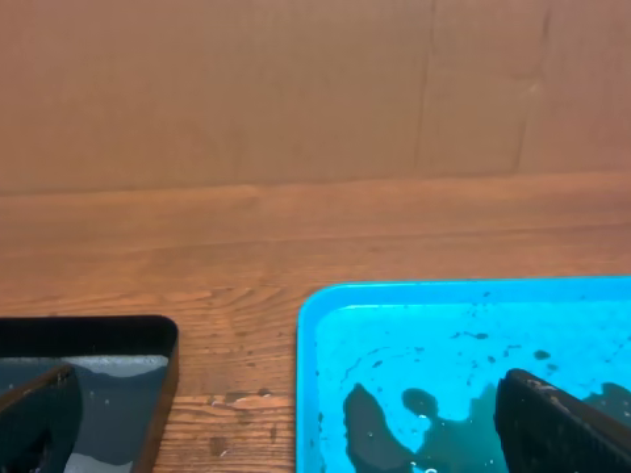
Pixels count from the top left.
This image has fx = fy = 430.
Answer this for the image: the point at (204, 292) closer to the camera than the point at (155, 74)? Answer in JSON.
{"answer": true}
Which lies at a shorter distance from the camera: the point at (565, 329) or the point at (140, 153)? Answer in JSON.
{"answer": "point at (565, 329)"}
What's the distance to the point at (625, 61) from the camera position (centimeters)? Answer in JSON.
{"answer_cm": 56.2}
distance the point at (155, 74) and the point at (204, 292)
In centimeters, please. Answer in JSON.
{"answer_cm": 30.8}
the depth at the point at (283, 40) (centimeters)? Answer in JSON.
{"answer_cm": 52.1}
